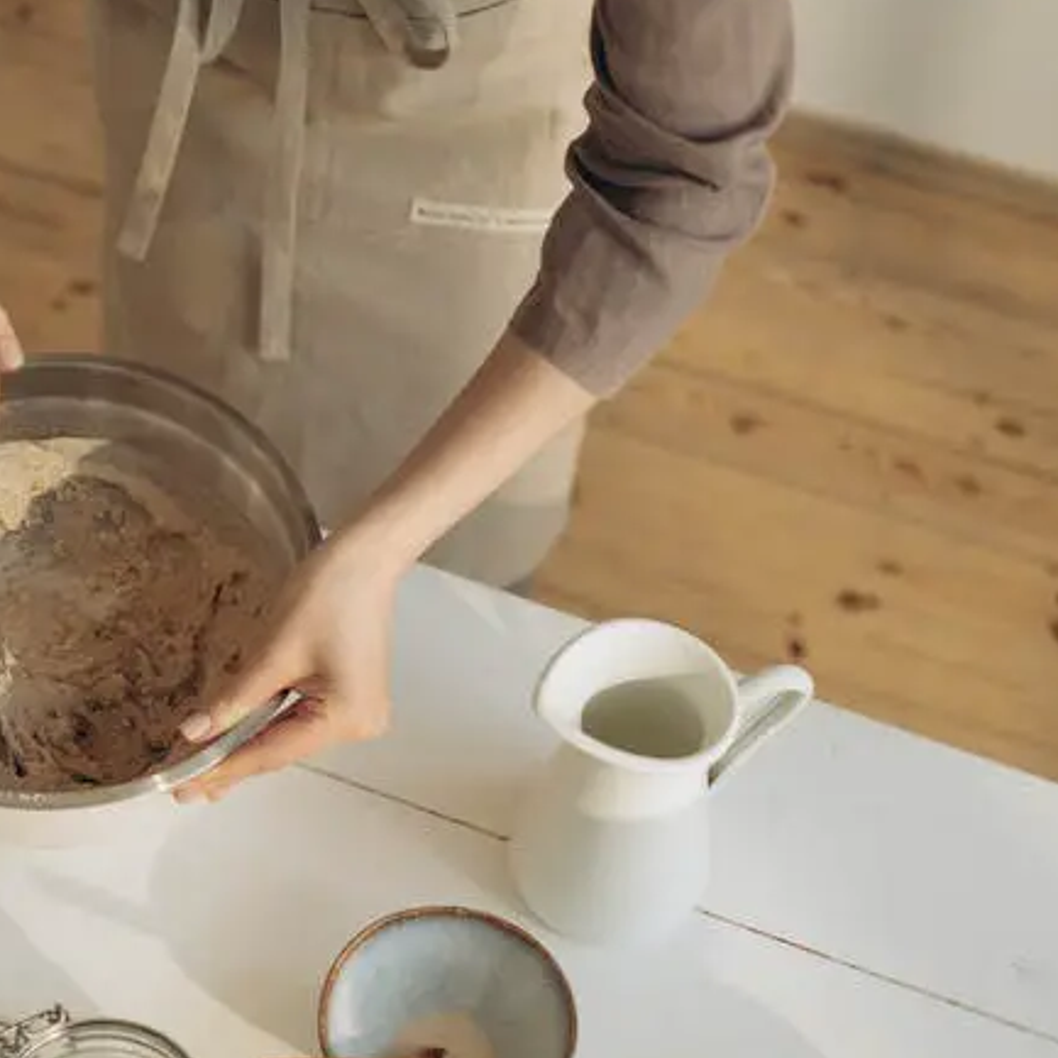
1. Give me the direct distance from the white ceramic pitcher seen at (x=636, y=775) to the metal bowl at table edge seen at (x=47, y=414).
0.34 m
